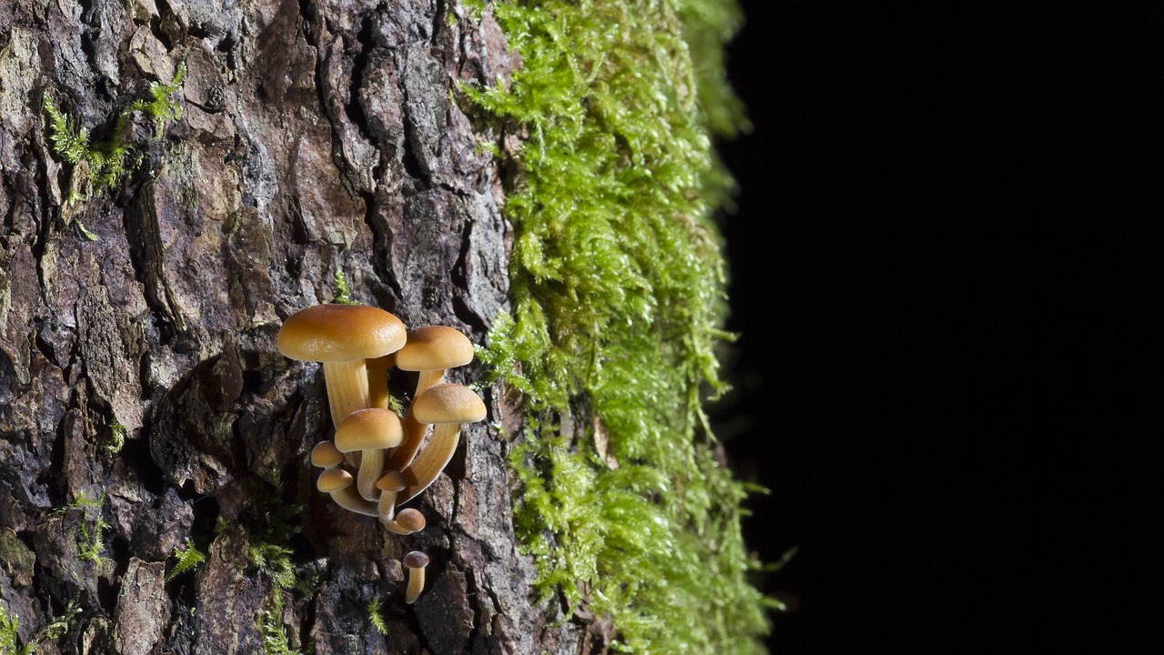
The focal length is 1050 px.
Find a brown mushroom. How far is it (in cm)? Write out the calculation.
Location: (431, 371)
Endpoints: (397, 469), (444, 326)
Apparent size = sqrt((444 - 397)^2 + (469 - 326)^2) = 151 px
Physical size ≈ 3.6 cm
Distance from the camera = focal length * physical size / apparent size = 1050 * 3.6 / 151 = 25.0 cm
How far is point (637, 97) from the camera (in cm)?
33.4
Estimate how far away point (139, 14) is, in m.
0.26
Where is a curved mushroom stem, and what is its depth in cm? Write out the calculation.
Location: (414, 424)
Endpoints: (398, 469), (437, 368)
Apparent size = sqrt((437 - 398)^2 + (469 - 368)^2) = 108 px
Physical size ≈ 2.7 cm
Distance from the camera = focal length * physical size / apparent size = 1050 * 2.7 / 108 = 26.2 cm
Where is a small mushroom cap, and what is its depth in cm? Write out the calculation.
Location: (340, 334)
Endpoints: (279, 336), (406, 331)
Apparent size = sqrt((406 - 279)^2 + (336 - 331)^2) = 127 px
Physical size ≈ 2.8 cm
Distance from the camera = focal length * physical size / apparent size = 1050 * 2.8 / 127 = 23.1 cm
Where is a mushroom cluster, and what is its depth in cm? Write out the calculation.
Location: (366, 414)
Endpoints: (357, 307), (418, 591)
Apparent size = sqrt((418 - 357)^2 + (591 - 307)^2) = 290 px
Physical size ≈ 6.8 cm
Distance from the camera = focal length * physical size / apparent size = 1050 * 6.8 / 290 = 24.6 cm
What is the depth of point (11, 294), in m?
0.25
